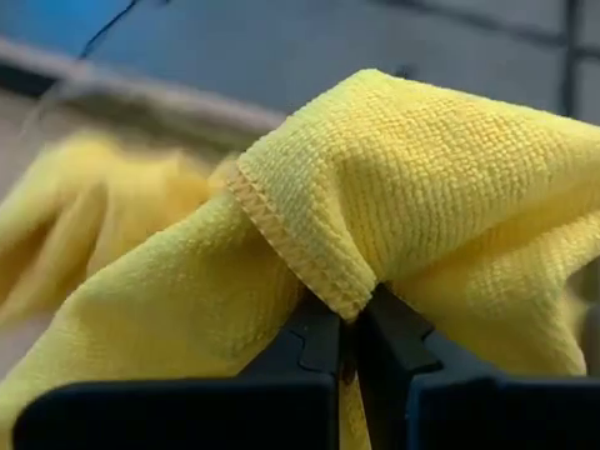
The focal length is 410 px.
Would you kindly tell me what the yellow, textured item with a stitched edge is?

It is a cloth that looks like a microfibre towel.

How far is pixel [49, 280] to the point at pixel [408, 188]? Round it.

Close to 0.16 m.

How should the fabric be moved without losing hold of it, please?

Please keep the jaws firmly closed on the fabric and lift it slowly so it doesn't slip or snag.

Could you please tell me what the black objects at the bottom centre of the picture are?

They are the jaws of the gripper.

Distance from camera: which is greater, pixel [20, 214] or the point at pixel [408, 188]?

Pixel [20, 214] is more distant.

